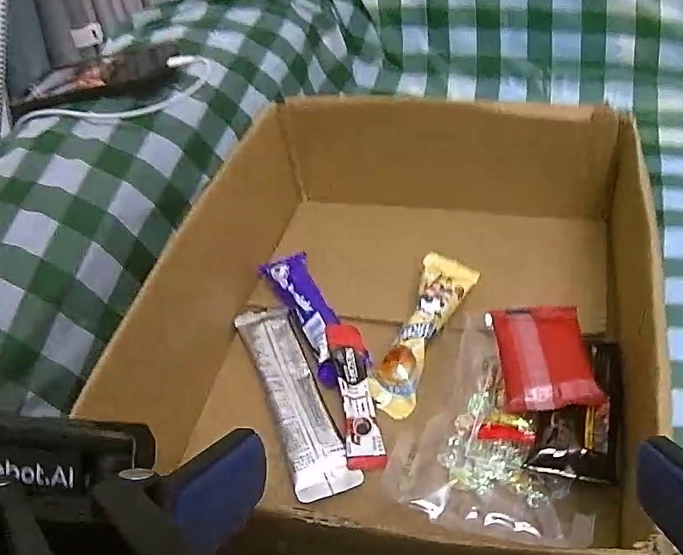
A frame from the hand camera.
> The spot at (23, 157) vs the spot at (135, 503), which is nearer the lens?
The spot at (135, 503).
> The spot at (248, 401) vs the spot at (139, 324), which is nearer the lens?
The spot at (139, 324).
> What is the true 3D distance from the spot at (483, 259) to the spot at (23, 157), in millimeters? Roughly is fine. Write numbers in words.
Three hundred sixty-four millimetres.
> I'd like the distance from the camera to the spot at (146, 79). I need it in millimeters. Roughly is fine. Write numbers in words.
Five hundred seven millimetres.
